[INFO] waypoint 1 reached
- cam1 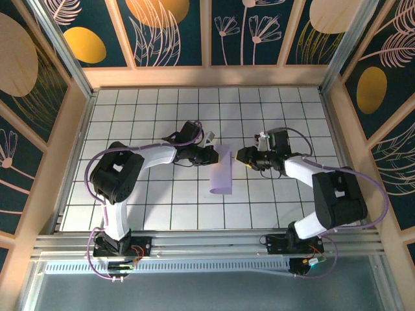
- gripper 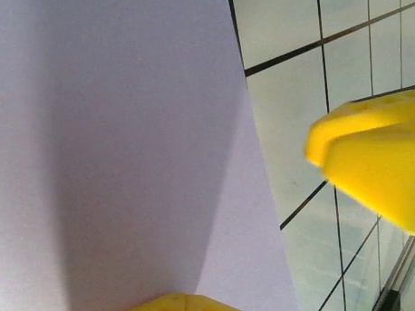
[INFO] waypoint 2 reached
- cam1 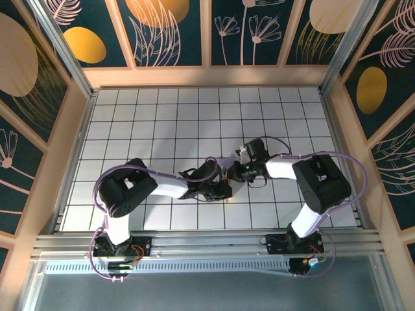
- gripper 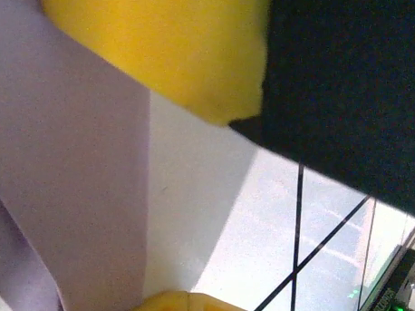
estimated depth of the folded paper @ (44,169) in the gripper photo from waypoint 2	58 millimetres
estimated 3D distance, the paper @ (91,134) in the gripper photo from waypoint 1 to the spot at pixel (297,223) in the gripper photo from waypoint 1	171 millimetres
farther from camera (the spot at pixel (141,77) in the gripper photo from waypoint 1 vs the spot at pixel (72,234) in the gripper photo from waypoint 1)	the spot at pixel (141,77) in the gripper photo from waypoint 1
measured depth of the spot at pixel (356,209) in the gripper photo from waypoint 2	198 millimetres
